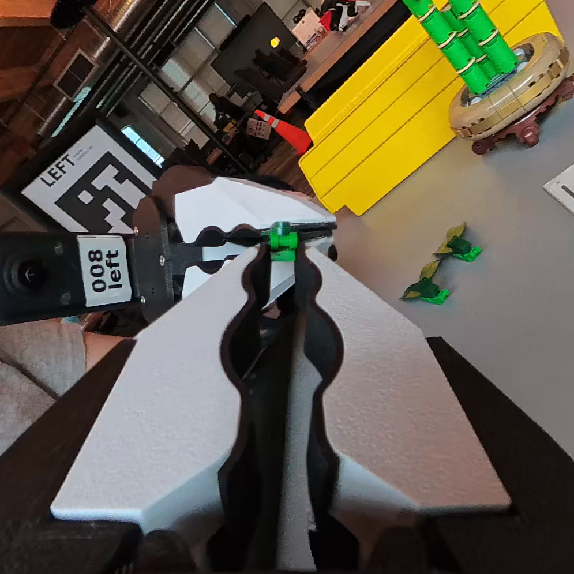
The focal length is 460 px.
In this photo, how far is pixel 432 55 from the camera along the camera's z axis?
456 millimetres

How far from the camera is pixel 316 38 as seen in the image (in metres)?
3.866

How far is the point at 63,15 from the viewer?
8.591 feet

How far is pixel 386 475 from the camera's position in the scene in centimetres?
6.8

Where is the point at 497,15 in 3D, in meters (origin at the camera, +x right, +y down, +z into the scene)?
(0.198, -0.256, 0.436)

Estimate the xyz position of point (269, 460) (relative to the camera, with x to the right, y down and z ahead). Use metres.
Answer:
(-0.012, 0.120, 0.323)

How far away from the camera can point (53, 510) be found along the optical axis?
0.211 feet

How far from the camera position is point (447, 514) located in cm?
6.4

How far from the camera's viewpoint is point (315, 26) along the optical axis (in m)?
3.925

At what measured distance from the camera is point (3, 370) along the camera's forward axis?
0.415m

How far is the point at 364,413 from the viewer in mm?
78

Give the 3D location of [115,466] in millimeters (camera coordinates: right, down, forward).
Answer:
(-26, 27, 70)
